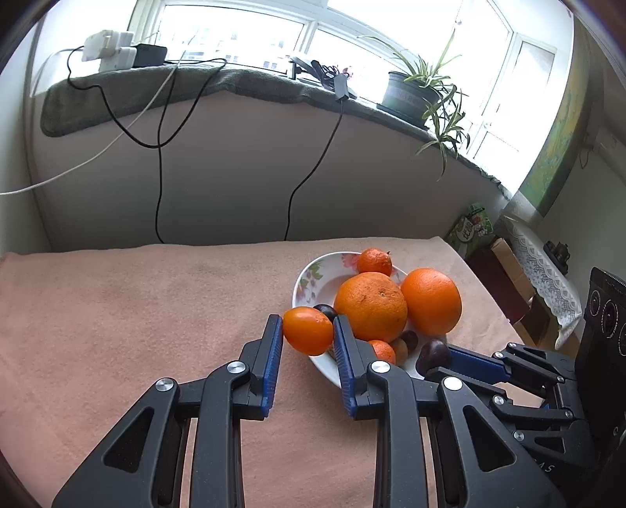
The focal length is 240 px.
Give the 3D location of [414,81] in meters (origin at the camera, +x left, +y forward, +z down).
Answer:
(-0.238, 0.387, -0.400)

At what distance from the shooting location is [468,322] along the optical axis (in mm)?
308

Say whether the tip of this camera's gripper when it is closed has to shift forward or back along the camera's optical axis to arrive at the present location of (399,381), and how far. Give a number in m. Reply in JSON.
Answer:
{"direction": "back", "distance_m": 0.062}

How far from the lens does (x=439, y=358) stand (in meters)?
0.12

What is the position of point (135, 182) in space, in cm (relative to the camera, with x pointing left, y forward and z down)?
(26.4, 28.4, -11.8)

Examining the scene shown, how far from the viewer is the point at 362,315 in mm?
194

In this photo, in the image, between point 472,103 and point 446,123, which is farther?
point 472,103

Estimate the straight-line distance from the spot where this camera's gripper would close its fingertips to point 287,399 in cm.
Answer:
9.0

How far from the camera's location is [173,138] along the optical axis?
0.885ft

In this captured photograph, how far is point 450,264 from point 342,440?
15.33 inches

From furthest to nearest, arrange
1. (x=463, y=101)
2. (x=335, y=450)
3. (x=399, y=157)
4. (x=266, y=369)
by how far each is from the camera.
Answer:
(x=463, y=101)
(x=399, y=157)
(x=335, y=450)
(x=266, y=369)

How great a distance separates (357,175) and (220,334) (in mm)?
396

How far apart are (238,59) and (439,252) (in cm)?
109.2

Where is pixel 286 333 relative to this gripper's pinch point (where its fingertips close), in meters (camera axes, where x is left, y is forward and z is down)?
(0.011, -0.013, 0.002)

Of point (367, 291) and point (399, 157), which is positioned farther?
point (399, 157)

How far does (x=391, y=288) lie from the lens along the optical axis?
21.0cm

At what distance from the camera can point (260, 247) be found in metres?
0.29

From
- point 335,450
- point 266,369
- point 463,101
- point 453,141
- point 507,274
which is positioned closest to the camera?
point 266,369

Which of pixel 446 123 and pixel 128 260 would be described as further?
pixel 446 123

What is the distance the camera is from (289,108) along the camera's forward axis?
31.2 centimetres

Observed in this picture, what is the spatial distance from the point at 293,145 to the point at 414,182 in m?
0.34

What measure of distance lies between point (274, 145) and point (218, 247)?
0.626ft

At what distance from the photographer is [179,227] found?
0.37 m

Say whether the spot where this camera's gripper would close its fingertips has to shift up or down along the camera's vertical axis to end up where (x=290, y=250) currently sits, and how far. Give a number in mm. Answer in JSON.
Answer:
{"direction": "up", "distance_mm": 47}

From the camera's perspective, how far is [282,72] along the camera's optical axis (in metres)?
0.84

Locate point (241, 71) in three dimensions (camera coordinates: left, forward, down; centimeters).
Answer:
(9.1, 24.7, -26.0)

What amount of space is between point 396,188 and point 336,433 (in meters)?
0.52
